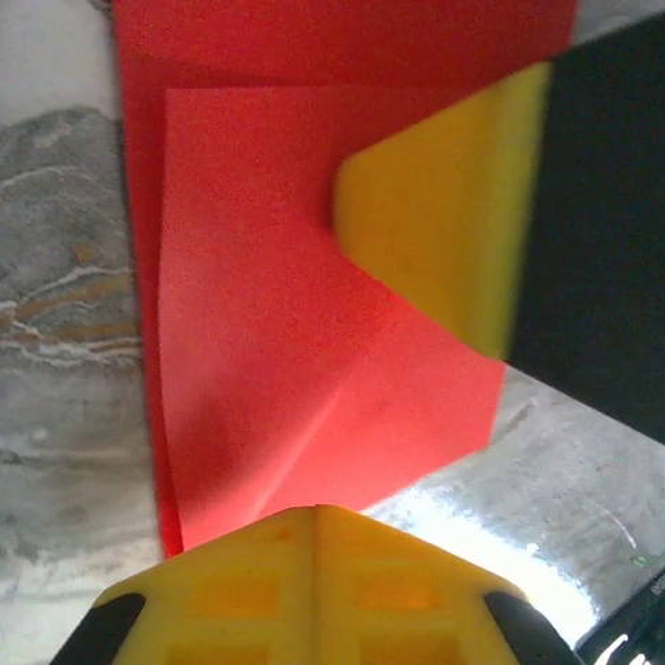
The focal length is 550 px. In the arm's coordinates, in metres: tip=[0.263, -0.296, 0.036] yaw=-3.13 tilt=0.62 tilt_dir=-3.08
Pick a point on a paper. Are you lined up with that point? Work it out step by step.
Paper: pixel (256, 305)
Where the gripper would land if lowered straight down: (250, 475)
Offset right in the image ~ 0.002 m
Offset up in the image ~ 0.036 m
Image right, in the arm's axes = (cos(yaw), sin(yaw)) = (cos(-3.13), sin(-3.13)) = (-1.000, -0.012)
Image up, in the arm's axes = (-sin(yaw), cos(yaw)) = (0.012, -1.000)
Move = offset right * image right + offset up * image up = 0.002 * (-1.000, -0.012) + 0.036 * (0.012, -1.000) = (-0.002, -0.036) m
New position = tip + move = (0.263, -0.296) + (-0.002, -0.036) = (0.261, -0.332) m
Distance to move = sqrt((-0.002)**2 + (-0.036)**2) = 0.036 m
Lined up (within 0.02 m)? 0.036 >= 0.02, so no
